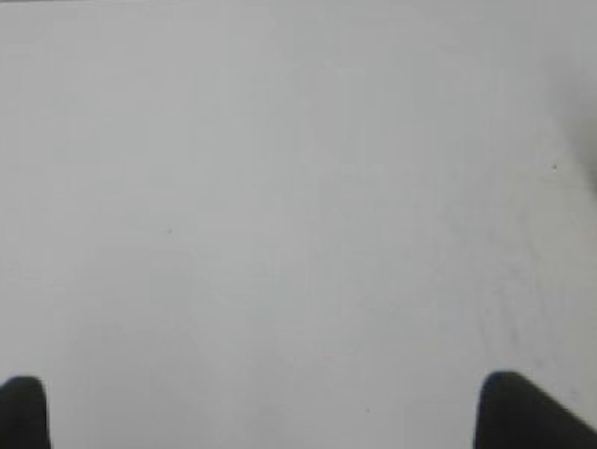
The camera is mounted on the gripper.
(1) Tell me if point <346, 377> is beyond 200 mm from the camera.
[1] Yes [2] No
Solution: 1
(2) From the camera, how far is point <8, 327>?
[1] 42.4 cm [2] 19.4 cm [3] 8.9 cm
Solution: 1
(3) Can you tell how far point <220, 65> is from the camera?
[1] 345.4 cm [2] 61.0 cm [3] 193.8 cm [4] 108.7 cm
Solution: 2
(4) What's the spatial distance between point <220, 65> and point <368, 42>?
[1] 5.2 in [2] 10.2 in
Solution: 1
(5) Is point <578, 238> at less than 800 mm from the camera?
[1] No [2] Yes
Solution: 2
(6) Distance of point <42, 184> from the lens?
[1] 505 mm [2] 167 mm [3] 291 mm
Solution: 1
